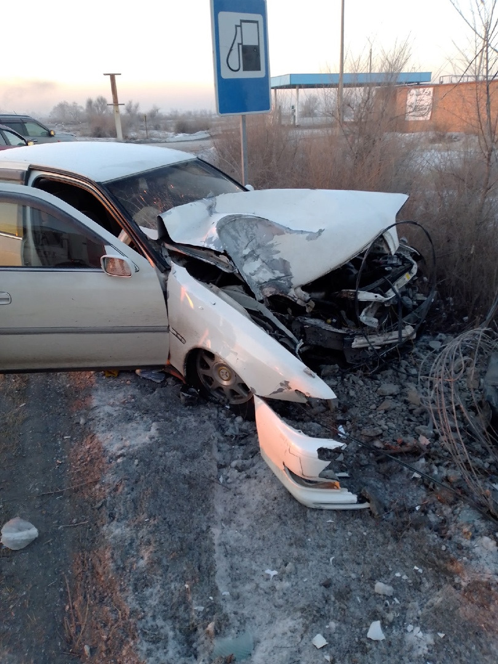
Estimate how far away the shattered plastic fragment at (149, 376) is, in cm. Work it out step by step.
Endpoints: (135, 372), (166, 377)
True size ≈ 23.8 cm
Size in pixels = √((166 − 135)² + (377 − 372)²) = 31 px
Focal length ≈ 490 px
Distance from the camera = focal length × true size ÷ size in pixels = 490 × 23.8 ÷ 31 = 376.2 cm
